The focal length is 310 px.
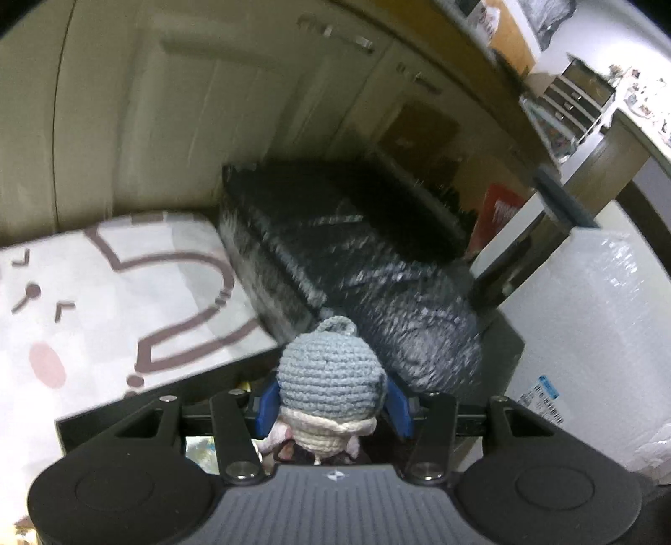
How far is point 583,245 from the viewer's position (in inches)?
10.89

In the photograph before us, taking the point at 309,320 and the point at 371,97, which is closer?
the point at 309,320

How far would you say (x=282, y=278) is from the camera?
26.0 centimetres

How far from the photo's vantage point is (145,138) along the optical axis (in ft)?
0.77

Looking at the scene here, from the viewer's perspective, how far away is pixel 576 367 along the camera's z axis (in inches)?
11.38

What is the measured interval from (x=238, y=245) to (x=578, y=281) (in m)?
0.39

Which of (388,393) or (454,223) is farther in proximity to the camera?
(454,223)

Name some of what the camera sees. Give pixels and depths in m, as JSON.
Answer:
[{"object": "blue-grey crochet doll", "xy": [331, 369], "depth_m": 0.126}, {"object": "cat-face mat", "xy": [105, 293], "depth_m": 0.230}, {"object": "open black box", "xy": [168, 403], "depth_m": 0.088}]

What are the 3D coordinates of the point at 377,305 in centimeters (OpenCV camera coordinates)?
(3.6, -0.1, 26.4)

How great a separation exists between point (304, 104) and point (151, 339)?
306mm

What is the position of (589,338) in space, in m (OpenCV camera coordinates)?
(0.296, 0.038, 0.274)

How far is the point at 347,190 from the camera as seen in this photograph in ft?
1.18

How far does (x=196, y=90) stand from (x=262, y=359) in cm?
25.9

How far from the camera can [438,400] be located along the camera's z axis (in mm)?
97

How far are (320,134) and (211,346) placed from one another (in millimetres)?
301

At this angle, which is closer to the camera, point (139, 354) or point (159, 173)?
point (139, 354)

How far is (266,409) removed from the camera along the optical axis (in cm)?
10.8

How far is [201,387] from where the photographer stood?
0.18 m
